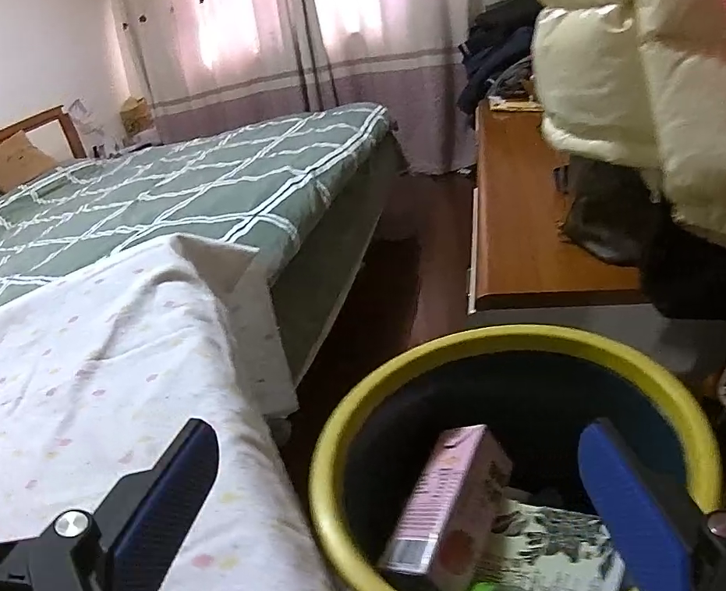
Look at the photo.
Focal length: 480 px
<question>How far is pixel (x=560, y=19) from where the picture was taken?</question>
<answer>30.8 cm</answer>
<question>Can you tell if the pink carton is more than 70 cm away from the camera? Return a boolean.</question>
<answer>False</answer>
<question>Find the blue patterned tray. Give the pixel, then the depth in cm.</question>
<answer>I can't find the blue patterned tray in this picture.</answer>
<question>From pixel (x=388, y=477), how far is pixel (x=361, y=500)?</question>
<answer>4.2 cm</answer>
